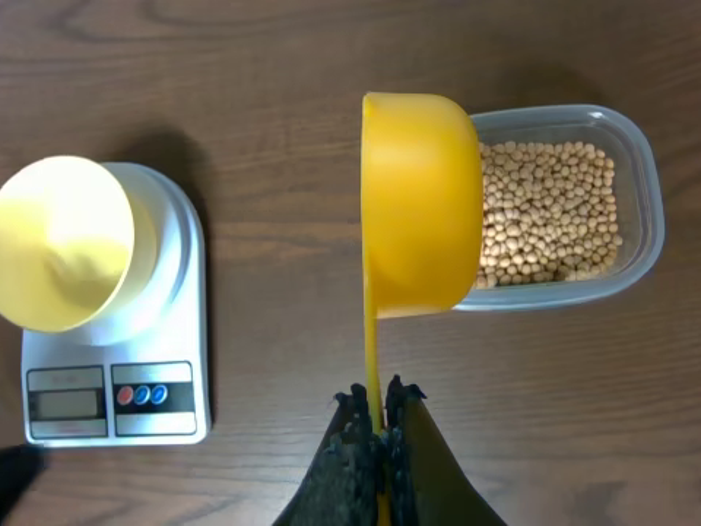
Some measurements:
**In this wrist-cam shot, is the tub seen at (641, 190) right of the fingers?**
Yes

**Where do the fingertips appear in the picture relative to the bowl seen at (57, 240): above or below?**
The fingertips appear below the bowl seen at (57, 240) in the picture.

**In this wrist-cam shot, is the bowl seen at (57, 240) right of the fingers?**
No

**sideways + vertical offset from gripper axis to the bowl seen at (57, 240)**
Move 23.6 centimeters left and 6.3 centimeters down.

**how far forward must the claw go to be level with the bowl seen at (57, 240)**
About 25.8 centimeters, forward only.

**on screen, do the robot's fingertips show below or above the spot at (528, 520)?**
The robot's fingertips appear above the spot at (528, 520) in the photo.

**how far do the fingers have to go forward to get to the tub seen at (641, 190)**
The tub seen at (641, 190): 19.4 centimeters.

